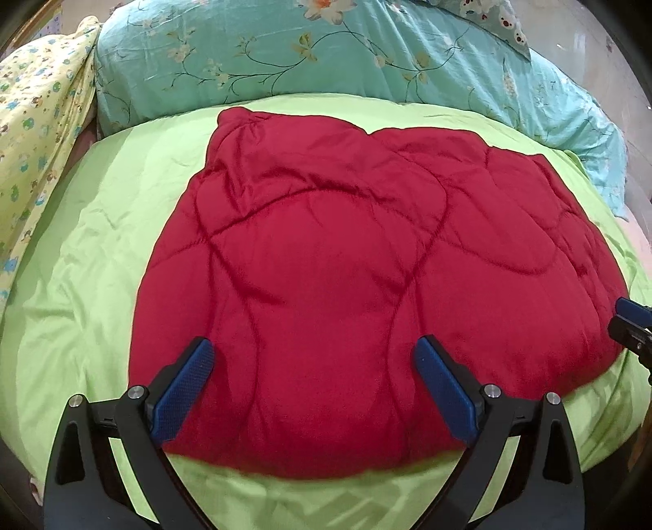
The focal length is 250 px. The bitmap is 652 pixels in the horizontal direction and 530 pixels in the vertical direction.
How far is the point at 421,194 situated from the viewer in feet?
0.516

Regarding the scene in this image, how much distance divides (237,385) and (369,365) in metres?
0.058

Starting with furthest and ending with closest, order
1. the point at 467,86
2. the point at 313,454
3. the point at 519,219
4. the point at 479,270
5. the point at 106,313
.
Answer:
the point at 467,86 → the point at 106,313 → the point at 519,219 → the point at 479,270 → the point at 313,454

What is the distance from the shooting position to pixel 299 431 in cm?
8.9

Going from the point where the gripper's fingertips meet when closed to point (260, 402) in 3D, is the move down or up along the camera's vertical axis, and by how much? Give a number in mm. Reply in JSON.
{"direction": "down", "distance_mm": 23}

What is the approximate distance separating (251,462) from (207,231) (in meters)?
0.132

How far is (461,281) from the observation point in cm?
11.7

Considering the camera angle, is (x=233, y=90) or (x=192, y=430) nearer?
(x=192, y=430)

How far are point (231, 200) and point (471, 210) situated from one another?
16.5cm

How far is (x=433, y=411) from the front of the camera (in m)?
0.088

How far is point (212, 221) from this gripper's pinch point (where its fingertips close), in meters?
0.092

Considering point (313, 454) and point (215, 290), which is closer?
point (313, 454)

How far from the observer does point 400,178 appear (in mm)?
166

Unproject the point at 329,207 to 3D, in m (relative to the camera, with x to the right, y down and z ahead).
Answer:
(0.009, -0.035, 0.143)

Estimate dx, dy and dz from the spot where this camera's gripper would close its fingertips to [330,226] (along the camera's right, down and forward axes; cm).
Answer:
(0.9, -5.7, 0.3)

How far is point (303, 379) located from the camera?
0.322 ft

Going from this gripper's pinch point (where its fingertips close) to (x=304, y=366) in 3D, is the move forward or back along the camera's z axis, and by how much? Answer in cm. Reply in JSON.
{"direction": "back", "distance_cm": 3.0}

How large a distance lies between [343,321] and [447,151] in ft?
0.660

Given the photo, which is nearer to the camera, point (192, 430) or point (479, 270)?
point (192, 430)

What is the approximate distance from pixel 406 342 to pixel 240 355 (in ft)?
0.248

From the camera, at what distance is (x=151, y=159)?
34.7cm

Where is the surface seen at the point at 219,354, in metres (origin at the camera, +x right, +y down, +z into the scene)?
(-0.043, 0.040, 0.105)

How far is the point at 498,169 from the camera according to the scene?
0.624 ft

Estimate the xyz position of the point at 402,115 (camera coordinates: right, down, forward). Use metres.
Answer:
(0.183, -0.314, 0.430)

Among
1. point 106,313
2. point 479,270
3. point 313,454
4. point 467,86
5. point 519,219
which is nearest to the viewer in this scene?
point 313,454

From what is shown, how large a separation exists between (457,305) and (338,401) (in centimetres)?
7.3

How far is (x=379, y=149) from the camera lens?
188 millimetres
